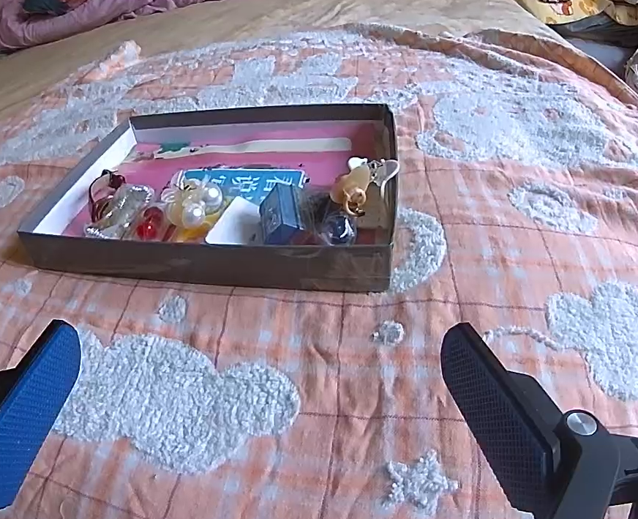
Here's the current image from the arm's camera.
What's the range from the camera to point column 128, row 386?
25.5cm.
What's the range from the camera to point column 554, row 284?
27.8cm.
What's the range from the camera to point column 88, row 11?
128.2cm.
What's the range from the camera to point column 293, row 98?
56.2cm.
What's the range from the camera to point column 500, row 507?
18.4cm.
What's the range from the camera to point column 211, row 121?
47.2cm.
